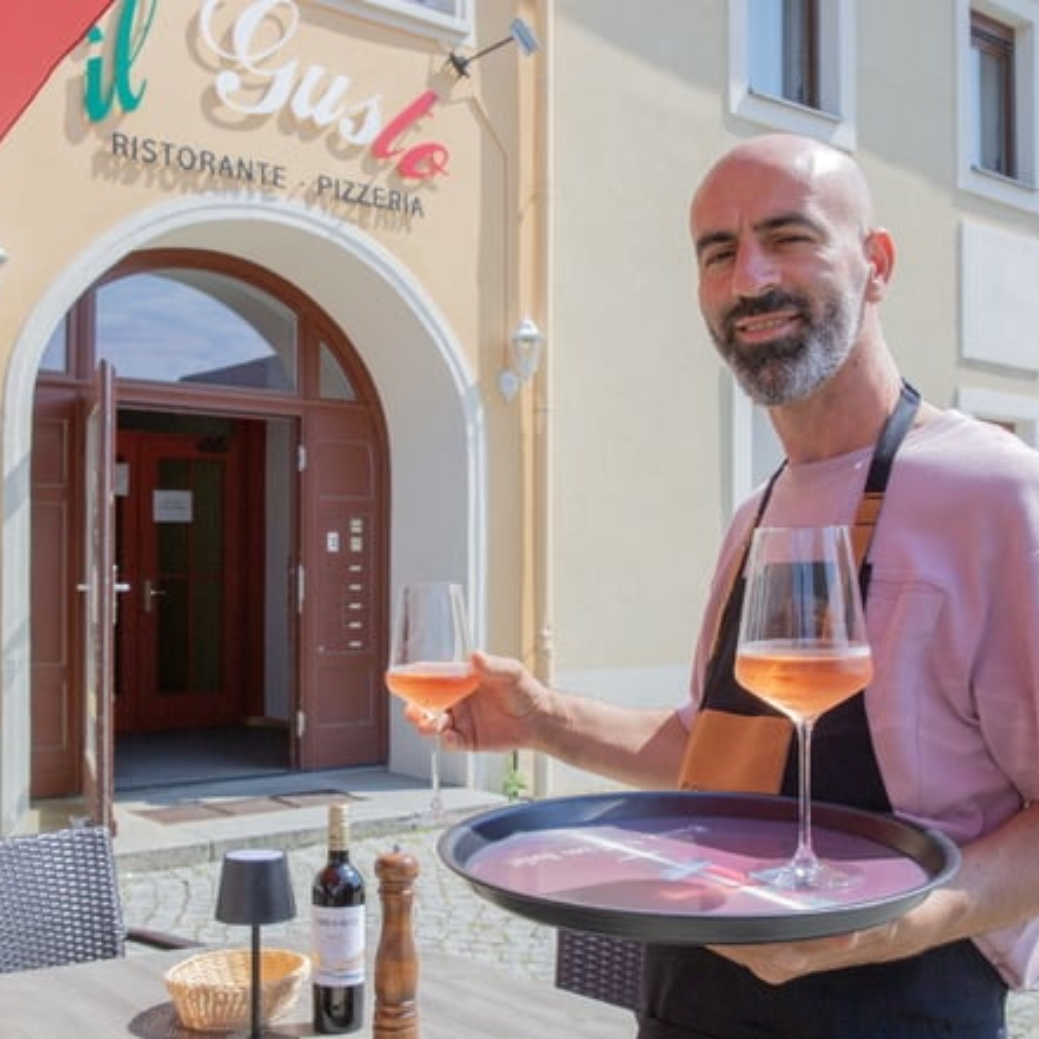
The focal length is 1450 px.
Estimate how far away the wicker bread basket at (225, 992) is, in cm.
231.4
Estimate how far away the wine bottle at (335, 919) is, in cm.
227.9
